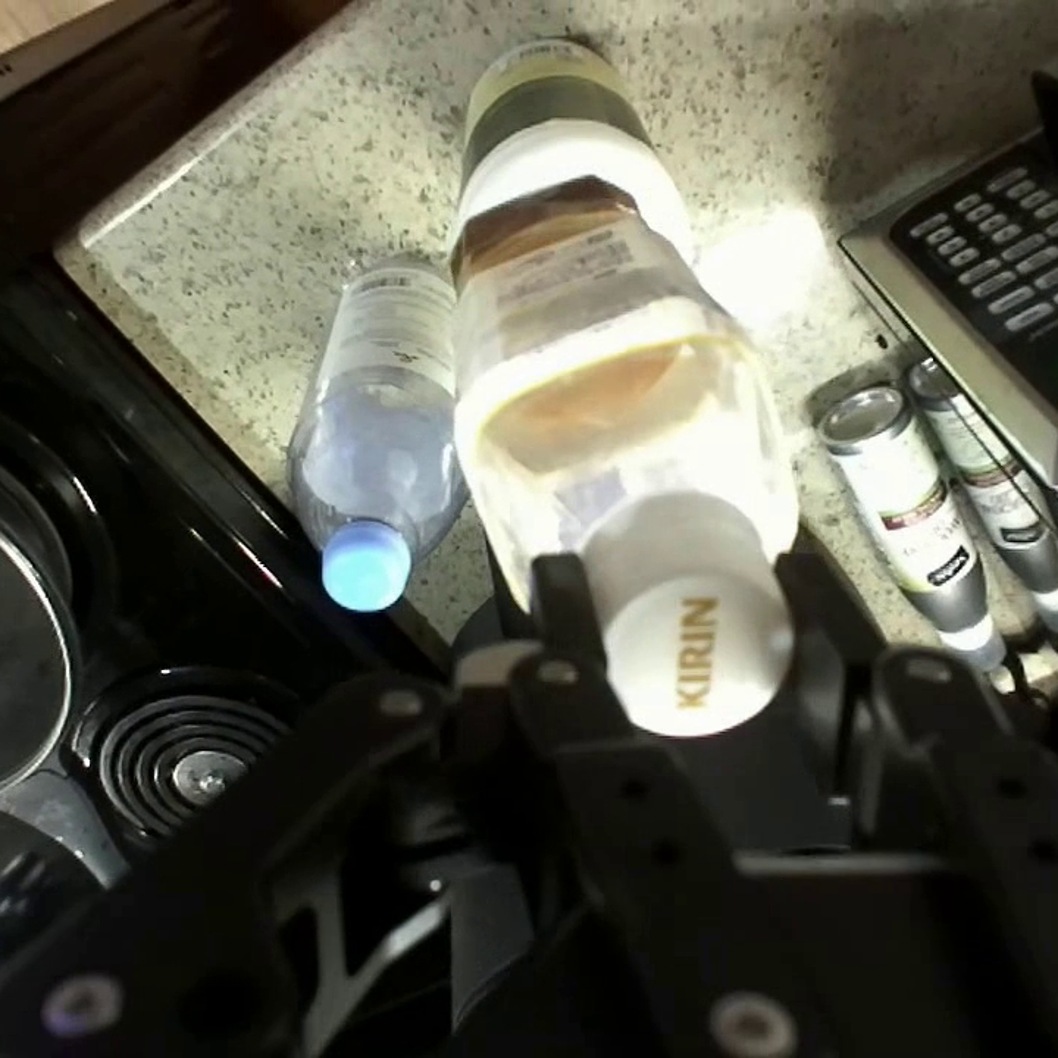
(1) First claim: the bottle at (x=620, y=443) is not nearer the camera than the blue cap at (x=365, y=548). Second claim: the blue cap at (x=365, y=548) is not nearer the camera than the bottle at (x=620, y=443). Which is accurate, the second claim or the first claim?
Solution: the second claim
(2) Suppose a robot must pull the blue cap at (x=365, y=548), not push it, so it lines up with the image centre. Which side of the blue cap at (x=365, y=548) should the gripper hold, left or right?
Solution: right
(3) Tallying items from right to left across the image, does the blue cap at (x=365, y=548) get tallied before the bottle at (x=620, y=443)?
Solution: no
